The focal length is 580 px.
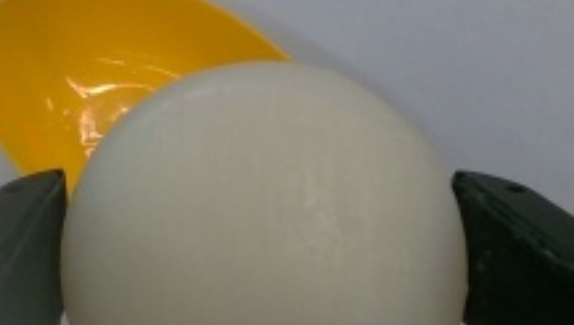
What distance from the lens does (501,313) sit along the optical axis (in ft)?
0.281

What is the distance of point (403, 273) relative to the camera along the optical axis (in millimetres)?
80

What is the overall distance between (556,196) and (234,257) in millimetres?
167

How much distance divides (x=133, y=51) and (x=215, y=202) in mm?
124

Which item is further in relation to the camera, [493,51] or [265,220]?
[493,51]

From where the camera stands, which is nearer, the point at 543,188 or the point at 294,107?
the point at 294,107

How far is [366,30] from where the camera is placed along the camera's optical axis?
0.234 meters

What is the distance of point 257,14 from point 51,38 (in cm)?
8.8

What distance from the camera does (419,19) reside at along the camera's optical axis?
0.776 ft

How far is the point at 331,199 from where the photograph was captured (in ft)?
0.257

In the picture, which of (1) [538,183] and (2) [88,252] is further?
(1) [538,183]

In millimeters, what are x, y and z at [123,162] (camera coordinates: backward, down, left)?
(-79, 0, 23)

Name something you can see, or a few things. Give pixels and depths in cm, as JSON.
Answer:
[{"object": "smooth white ball", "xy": [263, 262], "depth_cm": 7.5}, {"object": "orange bowl", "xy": [56, 75], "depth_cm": 18.1}]

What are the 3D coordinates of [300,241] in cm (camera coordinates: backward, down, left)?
(-7.6, 1.0, -0.1)

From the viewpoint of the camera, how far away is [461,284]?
88mm

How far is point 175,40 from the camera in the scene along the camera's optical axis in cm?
18.3

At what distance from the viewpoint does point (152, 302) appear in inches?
2.93

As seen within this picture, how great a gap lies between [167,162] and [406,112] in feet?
0.513
